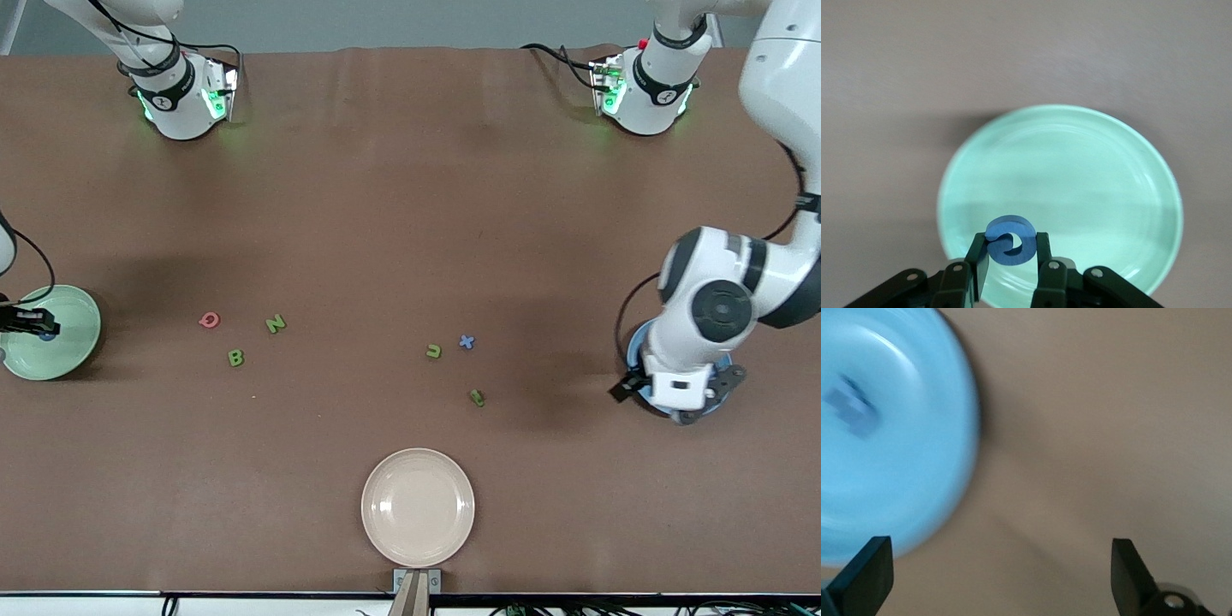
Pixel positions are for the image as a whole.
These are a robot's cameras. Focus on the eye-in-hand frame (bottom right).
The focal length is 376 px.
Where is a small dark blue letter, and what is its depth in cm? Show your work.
Location: (853, 407)
Opposite edges: (836, 387), (872, 431)
Size in the image = sqrt((872 - 836)**2 + (431 - 387)**2) = 57 px
Real size ~ 3.9 cm
Depth = focal length * real size / size in the image = 376 * 3.9 / 57 = 25.7 cm
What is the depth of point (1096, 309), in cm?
24.1
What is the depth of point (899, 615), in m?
0.272
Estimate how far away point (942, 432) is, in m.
0.248
